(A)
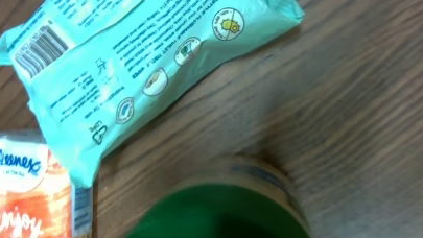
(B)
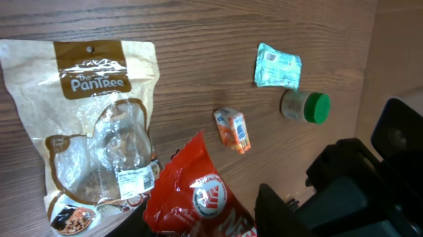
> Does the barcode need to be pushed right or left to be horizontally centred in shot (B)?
right
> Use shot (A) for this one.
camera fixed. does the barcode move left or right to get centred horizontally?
right
